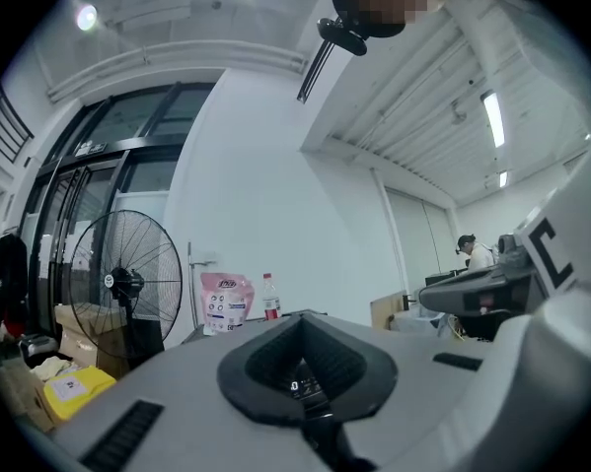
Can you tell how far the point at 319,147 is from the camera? 1.47m
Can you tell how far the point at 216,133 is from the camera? 1.22m
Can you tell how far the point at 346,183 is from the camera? 1.60m
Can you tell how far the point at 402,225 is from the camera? 2.06m
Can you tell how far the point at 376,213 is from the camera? 1.65m
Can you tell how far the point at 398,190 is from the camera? 2.31m
